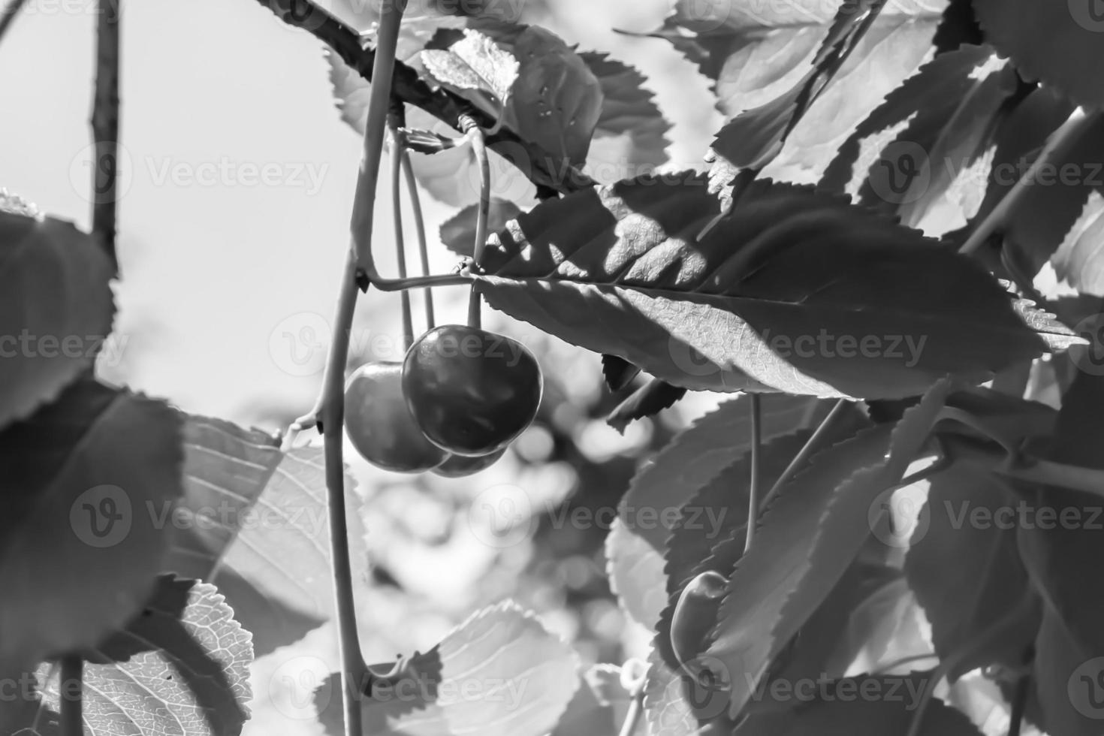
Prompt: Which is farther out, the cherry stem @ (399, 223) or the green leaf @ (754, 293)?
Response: the cherry stem

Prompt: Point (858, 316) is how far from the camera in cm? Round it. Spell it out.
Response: nineteen centimetres

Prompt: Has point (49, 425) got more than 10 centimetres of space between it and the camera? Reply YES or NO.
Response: YES

